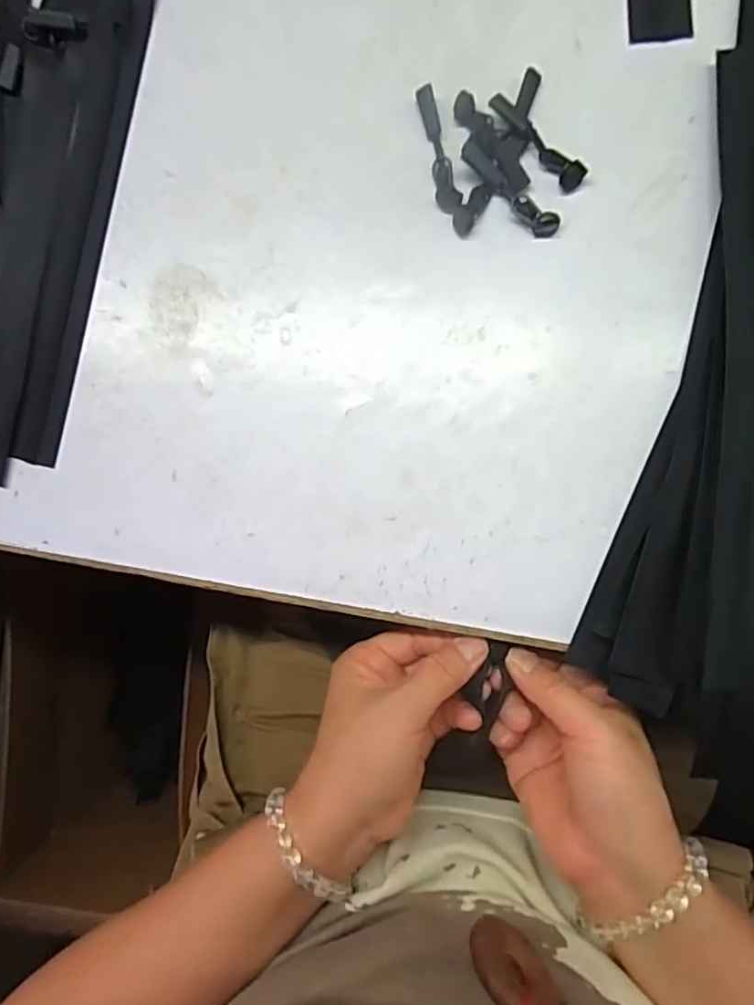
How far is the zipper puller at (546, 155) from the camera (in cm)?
30.1
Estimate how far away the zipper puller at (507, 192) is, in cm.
30.3
